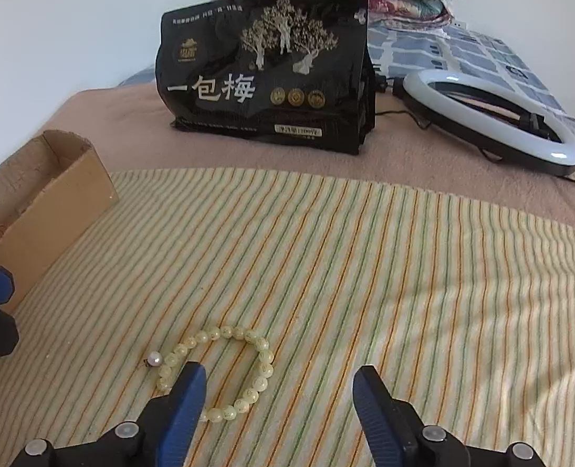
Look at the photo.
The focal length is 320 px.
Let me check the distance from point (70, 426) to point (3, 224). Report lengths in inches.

It comes to 11.5 in.

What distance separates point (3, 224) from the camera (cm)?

About 28.1 cm from the camera.

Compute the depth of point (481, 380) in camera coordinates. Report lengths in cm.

It's roughly 13.9 cm from the lens.

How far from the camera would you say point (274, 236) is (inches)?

8.7 in from the camera.

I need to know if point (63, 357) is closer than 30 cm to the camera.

yes

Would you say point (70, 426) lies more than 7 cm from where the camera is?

yes

